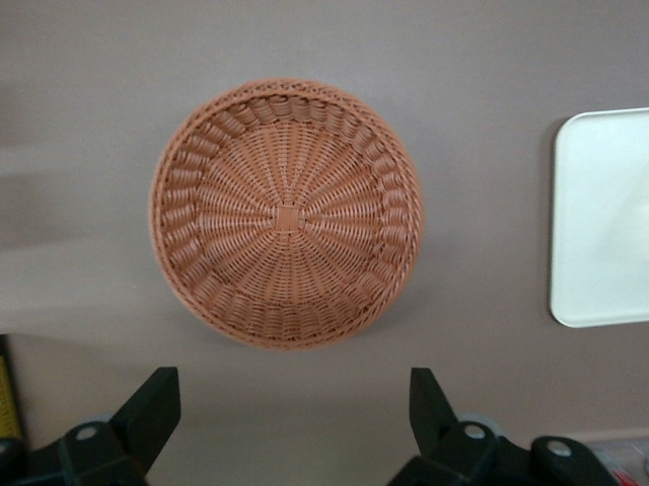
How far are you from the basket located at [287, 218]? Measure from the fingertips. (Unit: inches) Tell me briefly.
I estimate 12.4 inches.
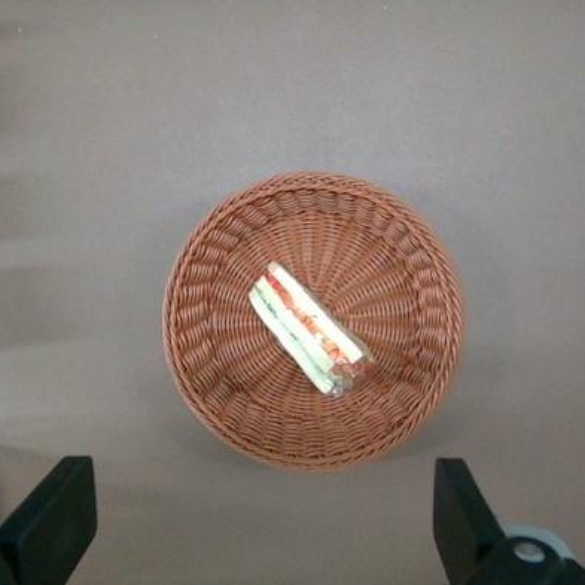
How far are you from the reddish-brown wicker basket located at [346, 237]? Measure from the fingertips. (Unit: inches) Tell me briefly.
I estimate 17.6 inches.
